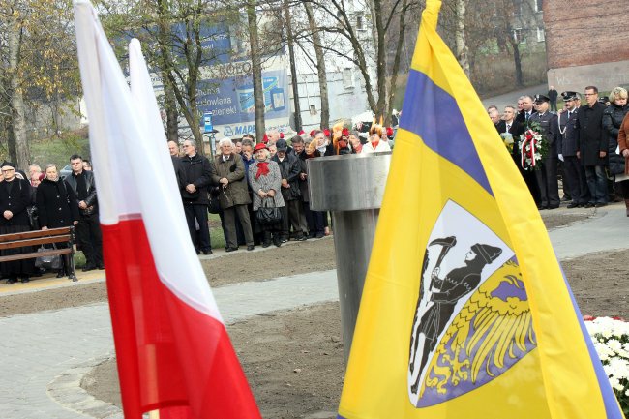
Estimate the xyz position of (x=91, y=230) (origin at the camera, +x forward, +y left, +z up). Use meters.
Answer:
(18.30, 4.02, -0.38)

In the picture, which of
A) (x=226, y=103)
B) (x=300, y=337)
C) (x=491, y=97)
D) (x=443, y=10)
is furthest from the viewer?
(x=491, y=97)

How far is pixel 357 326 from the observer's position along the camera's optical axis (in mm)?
3420

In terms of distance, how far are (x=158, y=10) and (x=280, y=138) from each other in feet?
26.5

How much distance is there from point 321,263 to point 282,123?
42.2 m

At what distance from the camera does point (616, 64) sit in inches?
2299

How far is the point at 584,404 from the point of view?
3.14 m

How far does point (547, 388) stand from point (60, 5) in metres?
23.1

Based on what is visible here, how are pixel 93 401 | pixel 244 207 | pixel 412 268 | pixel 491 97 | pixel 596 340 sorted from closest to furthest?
pixel 412 268 < pixel 596 340 < pixel 93 401 < pixel 244 207 < pixel 491 97

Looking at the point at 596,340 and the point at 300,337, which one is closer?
the point at 596,340

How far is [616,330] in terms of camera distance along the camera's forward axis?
18.1ft

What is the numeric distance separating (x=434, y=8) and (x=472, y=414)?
4.36ft

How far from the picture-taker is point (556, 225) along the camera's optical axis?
16.8 meters

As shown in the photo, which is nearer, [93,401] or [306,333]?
[93,401]

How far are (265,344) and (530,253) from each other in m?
6.50

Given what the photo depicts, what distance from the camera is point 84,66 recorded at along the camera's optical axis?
11.3 ft

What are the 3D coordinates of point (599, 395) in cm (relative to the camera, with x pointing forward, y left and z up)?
(320, -90, -59)

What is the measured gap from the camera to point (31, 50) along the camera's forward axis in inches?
1006

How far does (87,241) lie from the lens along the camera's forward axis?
18.2m

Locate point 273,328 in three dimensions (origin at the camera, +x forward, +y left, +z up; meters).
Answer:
(10.31, 0.42, -1.21)

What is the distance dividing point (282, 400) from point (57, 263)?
11.3 meters

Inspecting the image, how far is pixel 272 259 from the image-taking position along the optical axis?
1664cm

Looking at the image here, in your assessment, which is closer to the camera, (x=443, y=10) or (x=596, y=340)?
(x=596, y=340)
